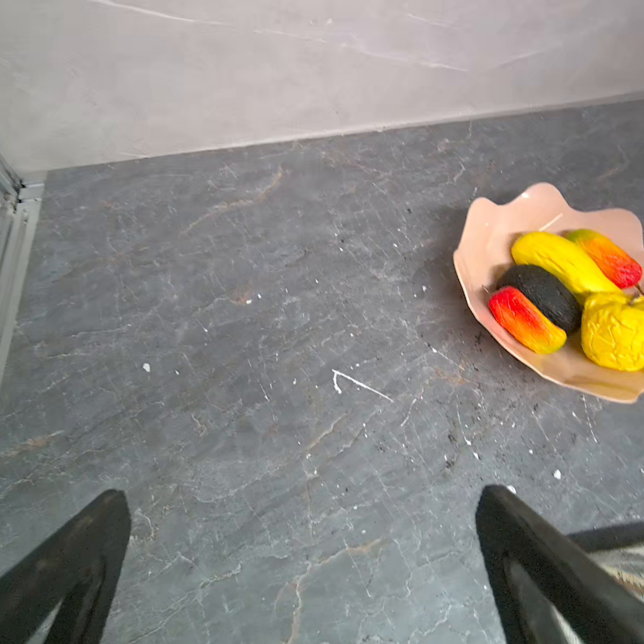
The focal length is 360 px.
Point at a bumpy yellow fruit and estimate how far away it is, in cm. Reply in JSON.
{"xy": [621, 325], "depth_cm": 35.2}
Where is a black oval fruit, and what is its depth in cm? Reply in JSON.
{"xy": [528, 278], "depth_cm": 39.5}
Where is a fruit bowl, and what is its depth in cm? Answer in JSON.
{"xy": [539, 211], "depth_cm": 45.3}
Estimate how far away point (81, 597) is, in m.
0.080
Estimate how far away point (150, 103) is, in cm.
50.8
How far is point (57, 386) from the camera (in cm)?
38.2
